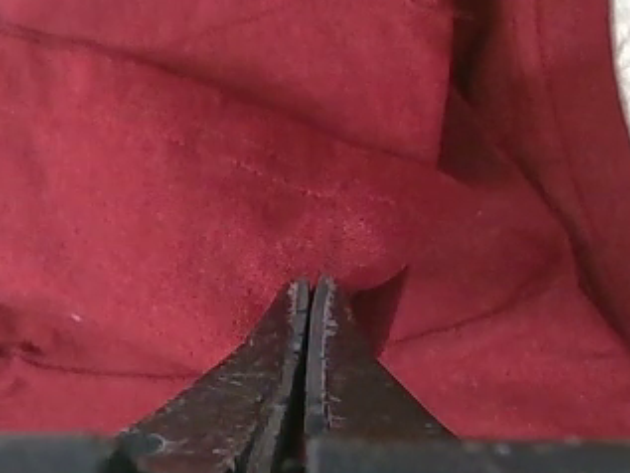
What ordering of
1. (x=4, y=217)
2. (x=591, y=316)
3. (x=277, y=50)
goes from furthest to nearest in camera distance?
1. (x=4, y=217)
2. (x=277, y=50)
3. (x=591, y=316)

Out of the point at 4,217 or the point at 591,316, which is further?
the point at 4,217

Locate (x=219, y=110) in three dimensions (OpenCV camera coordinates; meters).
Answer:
(-0.026, -0.035, 0.216)

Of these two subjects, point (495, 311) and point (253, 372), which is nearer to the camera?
point (253, 372)

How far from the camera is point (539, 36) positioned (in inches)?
7.83

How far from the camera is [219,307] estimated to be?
208 mm

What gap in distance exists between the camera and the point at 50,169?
234 mm

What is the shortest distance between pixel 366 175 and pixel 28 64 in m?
0.11

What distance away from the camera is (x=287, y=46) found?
0.709 feet

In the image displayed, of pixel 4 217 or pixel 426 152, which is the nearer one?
pixel 426 152

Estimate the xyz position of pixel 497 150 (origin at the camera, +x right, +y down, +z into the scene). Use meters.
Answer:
(0.048, -0.023, 0.204)

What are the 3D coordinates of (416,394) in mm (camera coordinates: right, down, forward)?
(29, 45, 224)

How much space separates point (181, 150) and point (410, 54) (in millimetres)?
67

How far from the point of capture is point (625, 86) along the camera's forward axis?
193 millimetres

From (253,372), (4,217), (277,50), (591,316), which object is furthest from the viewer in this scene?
(4,217)

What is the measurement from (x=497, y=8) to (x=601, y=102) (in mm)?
36

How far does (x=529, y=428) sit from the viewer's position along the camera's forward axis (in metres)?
0.21

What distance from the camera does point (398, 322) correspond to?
8.79 inches

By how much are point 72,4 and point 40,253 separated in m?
0.07

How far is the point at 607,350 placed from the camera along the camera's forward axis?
19.5 centimetres

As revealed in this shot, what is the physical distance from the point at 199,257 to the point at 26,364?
122mm

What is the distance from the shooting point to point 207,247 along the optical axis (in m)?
0.21

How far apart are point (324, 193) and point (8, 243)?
106 millimetres
